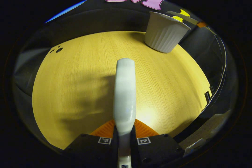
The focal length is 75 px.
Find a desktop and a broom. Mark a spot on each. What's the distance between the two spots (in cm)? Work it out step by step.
Desktop: pixel (79, 76), depth ≈ 20.5 cm
Broom: pixel (124, 93), depth ≈ 10.4 cm
Offset in the image plane ≈ 14.8 cm
Depth offset = 20.5 − 10.4 = 10.1 cm
Total distance = √(offset in the image plane² + depth offset²) = √(14.8² + 10.1²) = 17.9 cm
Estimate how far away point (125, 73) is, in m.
0.116
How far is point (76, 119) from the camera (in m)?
0.156
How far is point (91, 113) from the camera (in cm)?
16.9
